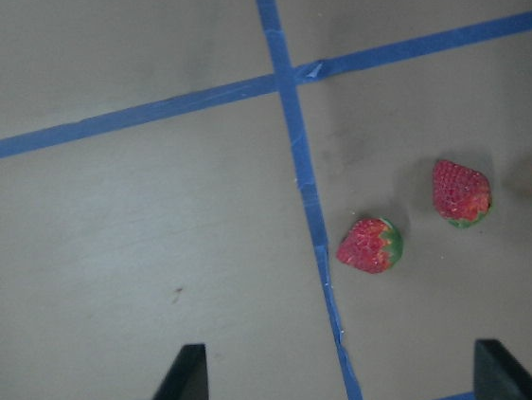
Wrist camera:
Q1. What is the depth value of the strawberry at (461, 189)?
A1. 24 cm.

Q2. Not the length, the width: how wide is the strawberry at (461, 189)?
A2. 3 cm.

